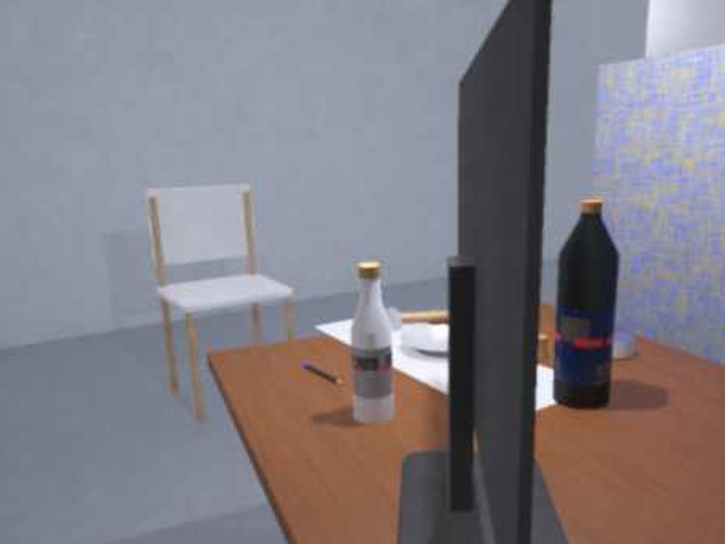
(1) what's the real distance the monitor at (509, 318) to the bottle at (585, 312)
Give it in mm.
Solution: 555
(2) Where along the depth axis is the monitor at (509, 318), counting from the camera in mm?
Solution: 368
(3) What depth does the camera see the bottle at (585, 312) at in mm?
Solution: 870
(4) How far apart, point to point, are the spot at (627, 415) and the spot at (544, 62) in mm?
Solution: 730
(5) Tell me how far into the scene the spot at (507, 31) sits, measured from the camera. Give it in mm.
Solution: 372
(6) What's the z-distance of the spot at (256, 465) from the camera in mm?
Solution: 806
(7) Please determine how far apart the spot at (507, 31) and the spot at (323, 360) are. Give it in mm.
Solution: 875
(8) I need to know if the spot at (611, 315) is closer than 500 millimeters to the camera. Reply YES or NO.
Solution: NO
